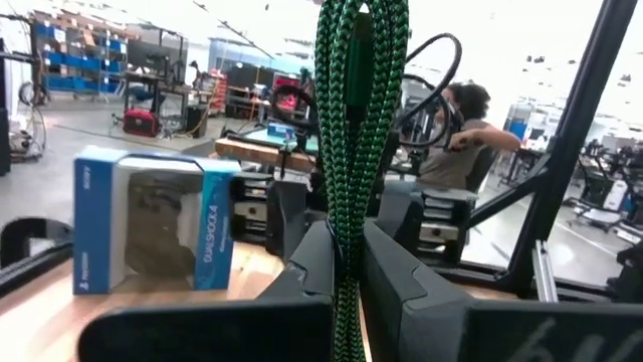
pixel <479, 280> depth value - 58 centimeters
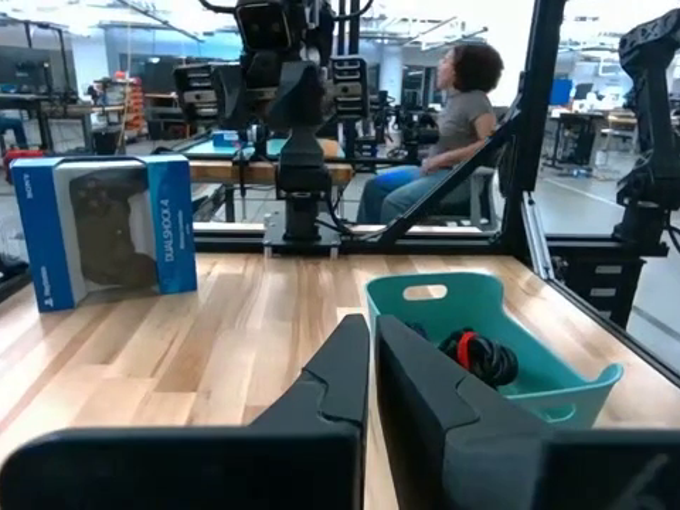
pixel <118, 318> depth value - 51 centimeters
